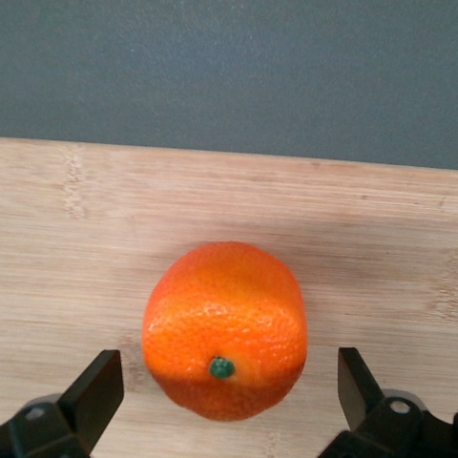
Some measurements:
How wide does the orange measure?
Approx. 6.1 cm.
